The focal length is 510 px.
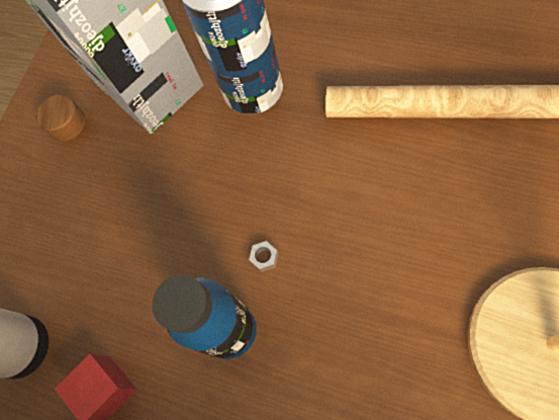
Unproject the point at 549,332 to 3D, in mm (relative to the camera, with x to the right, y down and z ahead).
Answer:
(175, 80, 338)

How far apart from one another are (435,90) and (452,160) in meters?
0.055

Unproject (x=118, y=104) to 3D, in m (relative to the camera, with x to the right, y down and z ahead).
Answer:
(-0.145, -0.095, 0.461)

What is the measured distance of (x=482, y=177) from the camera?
0.394m

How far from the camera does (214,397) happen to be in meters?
0.366

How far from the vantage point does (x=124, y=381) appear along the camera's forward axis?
36.8cm

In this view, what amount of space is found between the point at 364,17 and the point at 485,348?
0.295 m

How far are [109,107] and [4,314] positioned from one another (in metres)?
0.202

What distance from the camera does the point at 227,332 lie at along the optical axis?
305mm

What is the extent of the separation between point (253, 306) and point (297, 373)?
0.192ft

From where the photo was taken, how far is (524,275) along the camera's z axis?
35.2 cm

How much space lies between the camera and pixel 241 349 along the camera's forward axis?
35.7cm

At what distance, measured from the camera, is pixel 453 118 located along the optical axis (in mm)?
414

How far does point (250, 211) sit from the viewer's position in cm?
41.1

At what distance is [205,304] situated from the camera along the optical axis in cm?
27.2

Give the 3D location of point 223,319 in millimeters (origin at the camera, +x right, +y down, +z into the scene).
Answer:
(-32, 63, 297)

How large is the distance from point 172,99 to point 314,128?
125 millimetres
